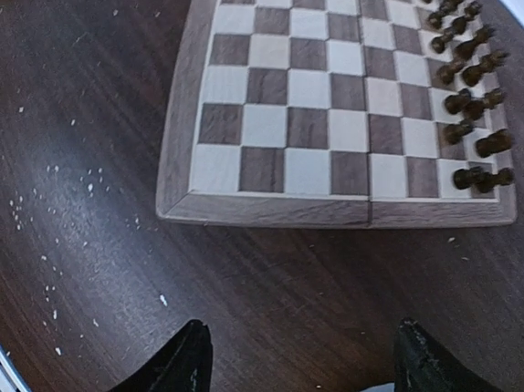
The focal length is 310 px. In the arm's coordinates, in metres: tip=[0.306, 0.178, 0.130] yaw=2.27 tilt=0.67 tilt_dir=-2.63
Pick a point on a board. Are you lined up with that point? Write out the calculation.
Board: pixel (307, 118)
Going straight down, the gripper lands at: (277, 288)
Offset right in the picture ≈ 0.019 m
Offset up in the picture ≈ 0.117 m
Picture right, in the arm's axes = (cos(yaw), sin(yaw)) = (cos(2.27), sin(2.27)) = (-0.644, 0.765)
Picture up, in the arm's axes = (-sin(yaw), cos(yaw)) = (-0.765, -0.644)
Move = offset right * picture right + offset up * picture up = 0.019 * (-0.644, 0.765) + 0.117 * (-0.765, -0.644) = (-0.102, -0.061) m
Goal = tip + move = (0.306, 0.178) + (-0.102, -0.061) = (0.204, 0.117) m
Distance to move = sqrt((-0.102)^2 + (-0.061)^2) = 0.119 m
Lined up (within 0.02 m)? 0.119 >= 0.02, so no
